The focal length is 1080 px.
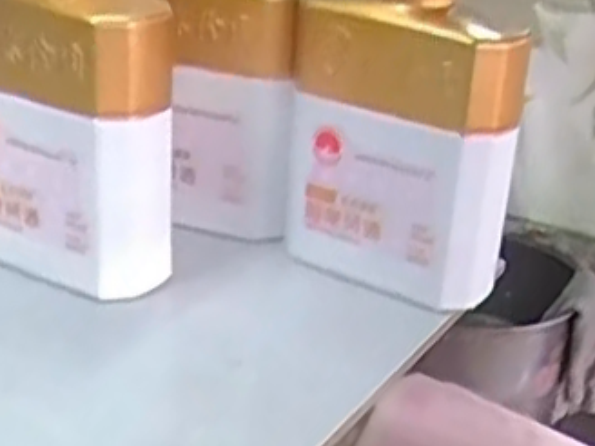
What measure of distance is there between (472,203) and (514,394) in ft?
0.550

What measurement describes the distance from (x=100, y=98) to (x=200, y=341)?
13.5 cm

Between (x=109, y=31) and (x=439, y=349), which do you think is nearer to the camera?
(x=109, y=31)

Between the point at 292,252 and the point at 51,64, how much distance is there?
158 mm

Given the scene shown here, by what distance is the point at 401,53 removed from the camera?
49.9cm

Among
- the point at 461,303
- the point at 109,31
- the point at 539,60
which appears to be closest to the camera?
the point at 109,31

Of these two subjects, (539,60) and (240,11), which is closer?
(240,11)

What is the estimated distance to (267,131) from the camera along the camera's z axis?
55.7 centimetres

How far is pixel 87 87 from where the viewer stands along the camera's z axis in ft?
1.563

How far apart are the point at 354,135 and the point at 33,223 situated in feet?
0.518

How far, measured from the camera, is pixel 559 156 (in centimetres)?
87.6

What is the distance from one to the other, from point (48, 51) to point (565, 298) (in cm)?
31.5

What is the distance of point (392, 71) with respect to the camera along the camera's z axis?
0.505 m

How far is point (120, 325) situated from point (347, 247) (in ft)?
0.399

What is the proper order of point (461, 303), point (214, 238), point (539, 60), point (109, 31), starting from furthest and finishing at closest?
point (539, 60)
point (214, 238)
point (461, 303)
point (109, 31)

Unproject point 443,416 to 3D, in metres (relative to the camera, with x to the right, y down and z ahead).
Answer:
(0.081, 0.107, 0.590)

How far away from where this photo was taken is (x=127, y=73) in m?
0.480

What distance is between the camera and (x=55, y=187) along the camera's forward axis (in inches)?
19.85

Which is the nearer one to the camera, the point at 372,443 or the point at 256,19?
the point at 256,19

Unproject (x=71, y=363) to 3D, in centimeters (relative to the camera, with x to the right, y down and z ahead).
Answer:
(-11.6, 7.2, 56.0)

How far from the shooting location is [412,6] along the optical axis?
512mm

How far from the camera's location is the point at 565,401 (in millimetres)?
631

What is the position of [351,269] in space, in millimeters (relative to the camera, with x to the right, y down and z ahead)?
(27, 23, 547)
